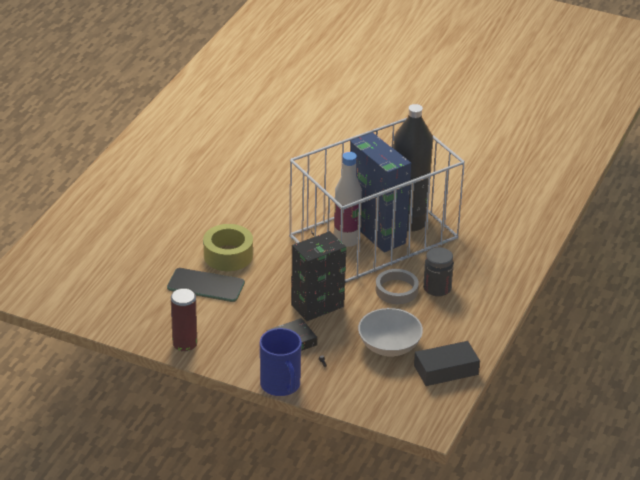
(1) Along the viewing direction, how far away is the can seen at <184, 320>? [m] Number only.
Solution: 3.72
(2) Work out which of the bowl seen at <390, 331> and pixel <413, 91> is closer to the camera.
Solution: bowl seen at <390, 331>
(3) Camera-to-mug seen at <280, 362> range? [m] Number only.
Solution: 3.62
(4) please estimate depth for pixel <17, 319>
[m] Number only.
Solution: 3.86
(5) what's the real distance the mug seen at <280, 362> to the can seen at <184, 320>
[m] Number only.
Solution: 0.24
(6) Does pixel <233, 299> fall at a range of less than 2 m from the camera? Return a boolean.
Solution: False
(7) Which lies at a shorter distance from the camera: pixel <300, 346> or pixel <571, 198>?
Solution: pixel <300, 346>
